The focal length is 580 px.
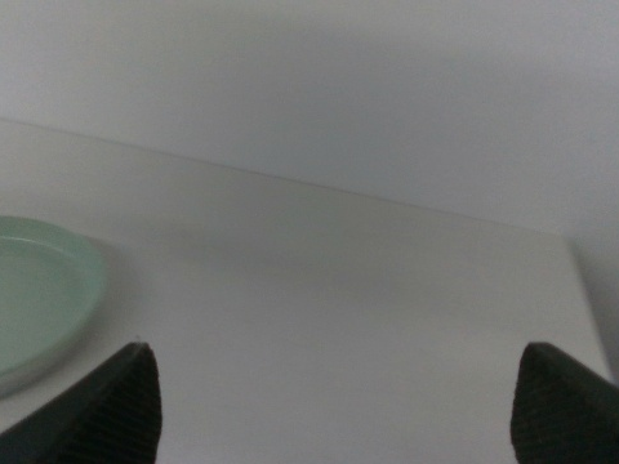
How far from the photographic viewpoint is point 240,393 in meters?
0.404

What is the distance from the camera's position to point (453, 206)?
659 millimetres

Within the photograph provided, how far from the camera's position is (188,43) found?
0.595 meters

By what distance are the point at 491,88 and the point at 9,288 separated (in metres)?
0.464

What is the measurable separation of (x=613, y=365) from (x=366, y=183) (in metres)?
0.406

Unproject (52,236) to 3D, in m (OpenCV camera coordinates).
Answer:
(-0.209, 0.004, 0.475)

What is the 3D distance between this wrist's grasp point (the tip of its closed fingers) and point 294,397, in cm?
30.2

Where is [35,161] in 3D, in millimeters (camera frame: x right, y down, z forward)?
(-282, -72, 602)

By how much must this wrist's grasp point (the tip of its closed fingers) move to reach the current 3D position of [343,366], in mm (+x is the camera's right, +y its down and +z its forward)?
(20, 70, 321)

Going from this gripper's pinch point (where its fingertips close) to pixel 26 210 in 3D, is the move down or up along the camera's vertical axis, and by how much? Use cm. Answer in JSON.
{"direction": "up", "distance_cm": 5.1}

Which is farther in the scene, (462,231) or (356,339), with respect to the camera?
(462,231)

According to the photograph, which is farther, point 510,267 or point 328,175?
point 328,175

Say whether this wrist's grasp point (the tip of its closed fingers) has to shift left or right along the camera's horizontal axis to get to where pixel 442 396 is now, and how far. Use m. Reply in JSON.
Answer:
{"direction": "right", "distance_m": 0.092}

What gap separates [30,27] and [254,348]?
427mm

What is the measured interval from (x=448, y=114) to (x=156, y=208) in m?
0.309

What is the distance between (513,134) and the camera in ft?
1.969

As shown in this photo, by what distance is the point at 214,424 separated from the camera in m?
0.379

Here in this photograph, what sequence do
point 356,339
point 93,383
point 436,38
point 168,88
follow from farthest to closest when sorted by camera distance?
1. point 168,88
2. point 436,38
3. point 356,339
4. point 93,383

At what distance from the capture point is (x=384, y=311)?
50.2 cm

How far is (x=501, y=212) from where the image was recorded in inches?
25.72

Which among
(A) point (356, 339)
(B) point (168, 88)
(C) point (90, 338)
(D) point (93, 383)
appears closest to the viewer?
(D) point (93, 383)

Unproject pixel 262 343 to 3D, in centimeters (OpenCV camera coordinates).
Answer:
(-3.6, 8.6, 44.7)

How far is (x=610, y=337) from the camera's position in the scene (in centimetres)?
72.8

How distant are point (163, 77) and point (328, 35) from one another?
18.3 centimetres

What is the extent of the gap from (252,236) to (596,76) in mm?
361

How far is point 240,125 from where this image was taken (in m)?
0.641

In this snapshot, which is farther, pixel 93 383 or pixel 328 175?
pixel 328 175
